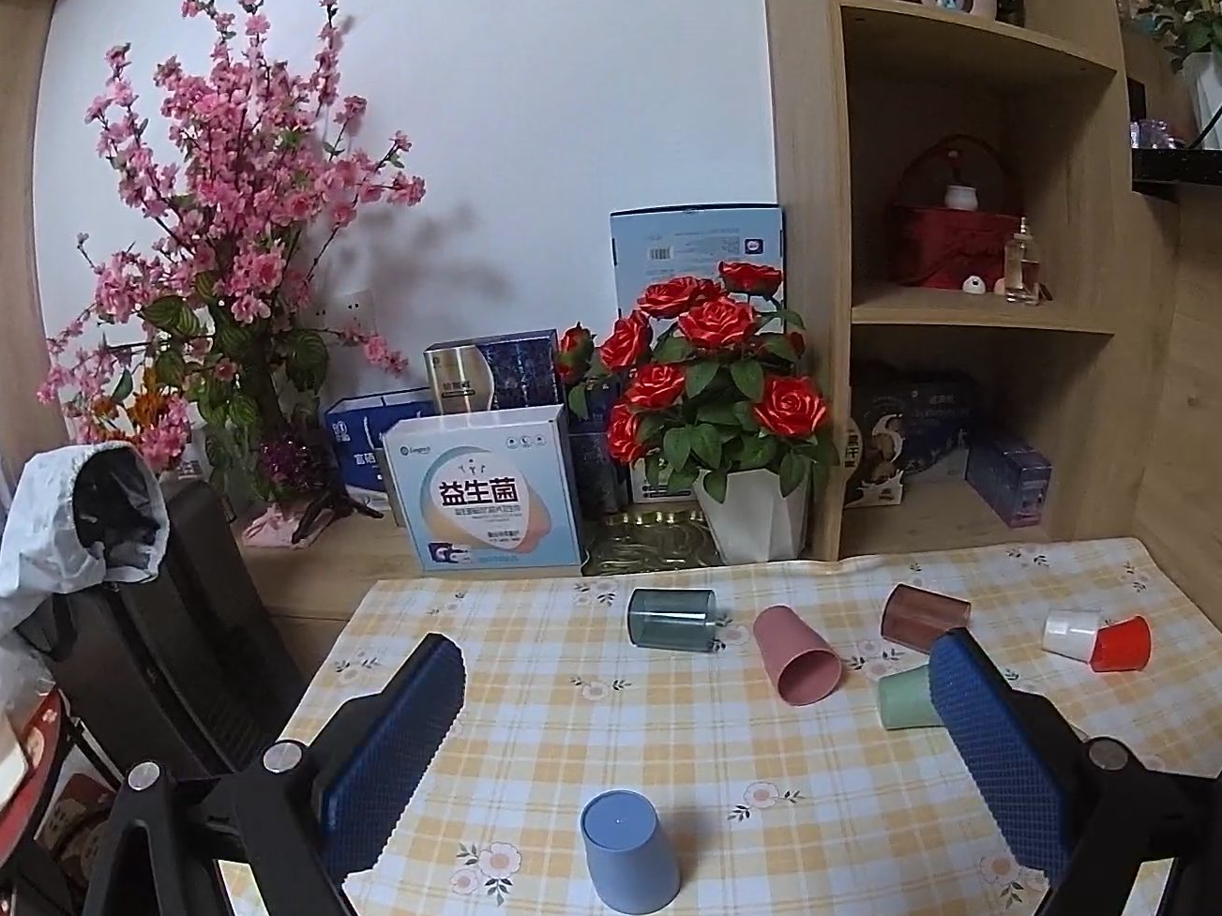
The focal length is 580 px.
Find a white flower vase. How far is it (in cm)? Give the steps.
Pixel: (756, 525)
Edge pixels: (708, 521), (805, 511)
Size in pixels = sqrt((805 - 708)**2 + (521 - 511)**2) = 98 px
Real size ~ 12.5 cm
Distance from the camera = focal length * real size / size in pixels = 580 * 12.5 / 98 = 74.0 cm
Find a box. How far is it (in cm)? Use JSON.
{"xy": [486, 491], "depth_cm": 76.9}
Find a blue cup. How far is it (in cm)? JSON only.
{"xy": [631, 860], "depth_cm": 30.8}
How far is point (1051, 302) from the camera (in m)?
0.696
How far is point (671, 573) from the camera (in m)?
0.750
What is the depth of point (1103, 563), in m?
0.677
